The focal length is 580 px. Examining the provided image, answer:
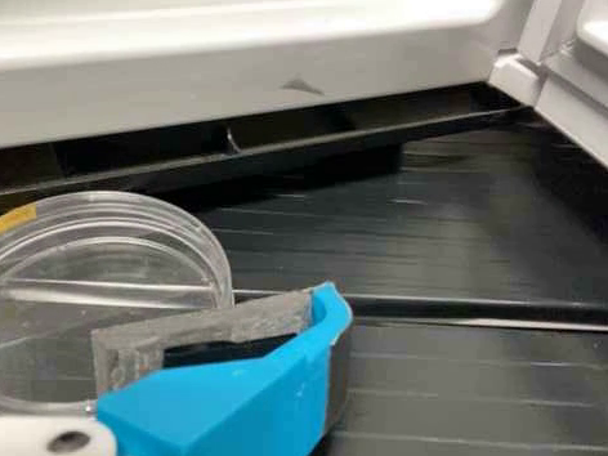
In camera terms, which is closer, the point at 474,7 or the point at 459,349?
the point at 459,349

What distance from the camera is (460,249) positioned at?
0.871 ft

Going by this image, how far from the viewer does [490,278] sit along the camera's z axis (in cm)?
25.1

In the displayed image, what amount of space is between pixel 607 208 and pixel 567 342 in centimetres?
10.2

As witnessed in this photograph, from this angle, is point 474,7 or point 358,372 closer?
point 358,372

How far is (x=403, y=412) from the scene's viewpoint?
0.193m

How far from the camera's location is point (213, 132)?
262 millimetres

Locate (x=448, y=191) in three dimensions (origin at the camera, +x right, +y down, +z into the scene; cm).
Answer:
(7.3, -1.9, 30.0)

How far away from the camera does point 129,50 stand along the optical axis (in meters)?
0.227

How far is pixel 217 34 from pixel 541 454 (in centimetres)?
19.7

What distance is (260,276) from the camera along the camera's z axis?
239 millimetres

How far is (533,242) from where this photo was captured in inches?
10.73

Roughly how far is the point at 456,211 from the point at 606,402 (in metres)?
0.110

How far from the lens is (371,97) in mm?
285

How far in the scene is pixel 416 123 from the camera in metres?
0.297

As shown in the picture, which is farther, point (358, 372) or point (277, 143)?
point (277, 143)

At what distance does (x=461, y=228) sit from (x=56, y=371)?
0.612 ft

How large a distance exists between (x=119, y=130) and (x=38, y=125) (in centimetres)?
3.2

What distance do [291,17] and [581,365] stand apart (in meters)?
0.189

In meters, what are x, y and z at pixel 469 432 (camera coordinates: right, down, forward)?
(0.053, 0.065, 0.190)

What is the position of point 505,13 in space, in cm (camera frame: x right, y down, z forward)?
(9.4, -10.1, 28.3)
